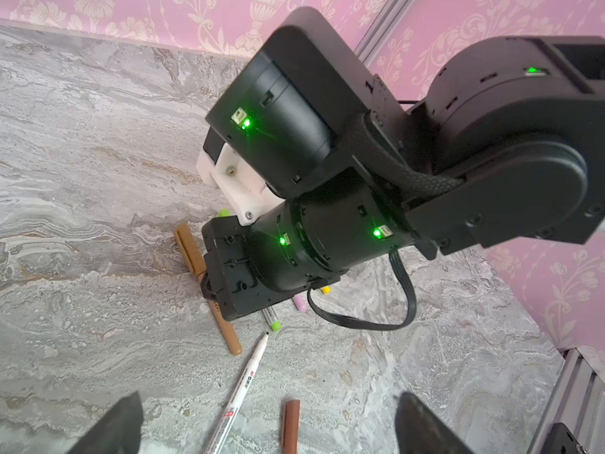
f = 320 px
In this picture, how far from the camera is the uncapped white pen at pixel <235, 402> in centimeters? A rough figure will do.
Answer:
27 centimeters
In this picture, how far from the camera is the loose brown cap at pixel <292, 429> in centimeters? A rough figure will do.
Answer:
28 centimeters
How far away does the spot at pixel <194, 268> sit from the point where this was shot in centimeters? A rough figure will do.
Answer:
31 centimeters
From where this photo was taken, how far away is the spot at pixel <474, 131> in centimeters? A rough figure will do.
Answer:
13 centimeters
